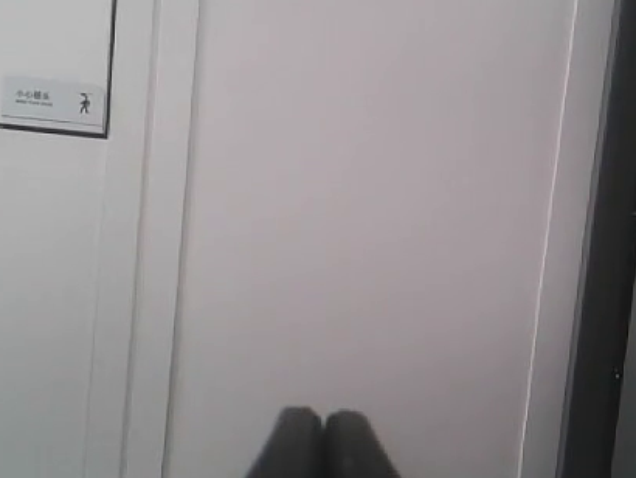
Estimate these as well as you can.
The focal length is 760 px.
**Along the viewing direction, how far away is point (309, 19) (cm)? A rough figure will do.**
96

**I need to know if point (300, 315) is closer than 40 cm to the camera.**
no

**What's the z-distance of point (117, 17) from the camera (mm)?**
960

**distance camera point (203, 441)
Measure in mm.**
989

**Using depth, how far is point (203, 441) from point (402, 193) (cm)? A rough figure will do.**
41

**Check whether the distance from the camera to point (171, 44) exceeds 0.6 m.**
yes

